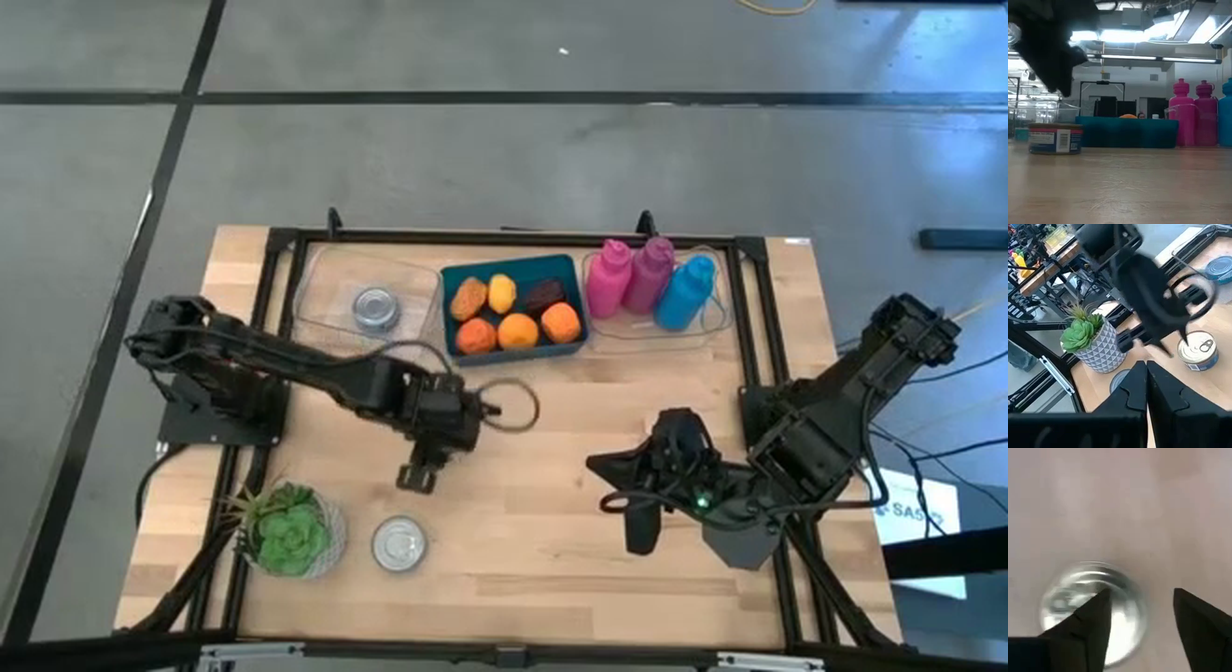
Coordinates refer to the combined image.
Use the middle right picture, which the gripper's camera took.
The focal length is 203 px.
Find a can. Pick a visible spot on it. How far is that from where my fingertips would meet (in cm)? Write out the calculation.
Where the fingertips would meet: at (1148, 369), depth ≈ 10.9 cm
Can: at (1197, 351), depth ≈ 43.3 cm
Ahead = object depth − fingertip depth = 43.3 − 10.9 = 32.4 cm
Right of the fingertips ≈ 13.7 cm
Down from the fingertips ≈ 1.7 cm
Total distance = √(ahead² + right² + down²) = √(32.4² + 13.7² + 1.7²) = 35.2 cm
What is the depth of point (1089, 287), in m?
2.643
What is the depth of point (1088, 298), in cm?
257.0
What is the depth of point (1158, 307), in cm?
27.8
